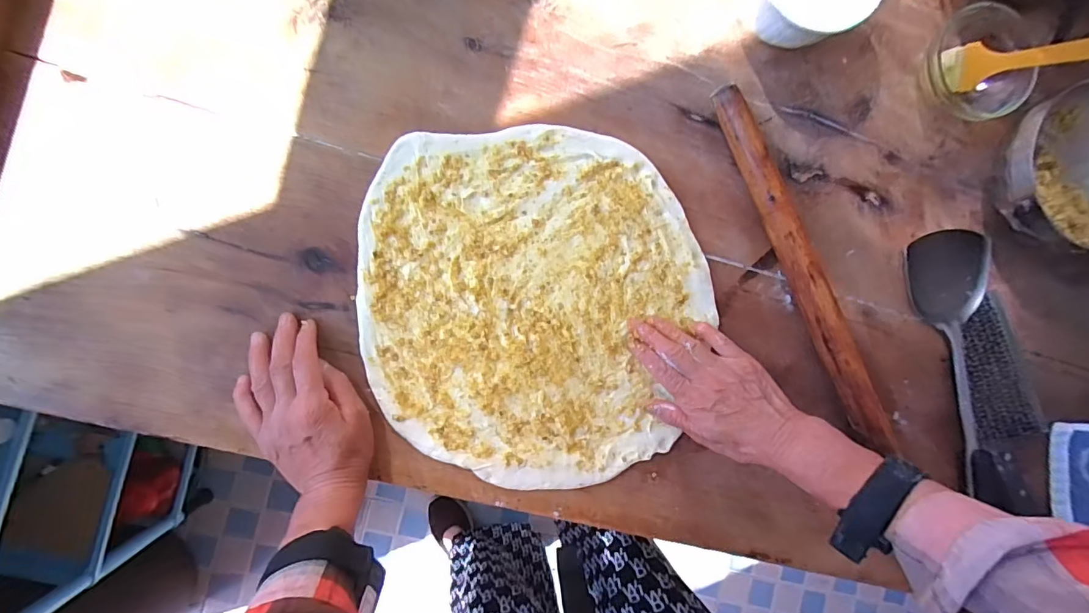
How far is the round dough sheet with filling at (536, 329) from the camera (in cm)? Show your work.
Endpoints: (536, 123), (536, 489)
True size: about 32.8 cm
Size in pixels = 489 - 123 = 366 px
Focal length: about 470 px
Depth = focal length * true size / size in pixels = 470 * 32.8 / 366 = 42.1 cm
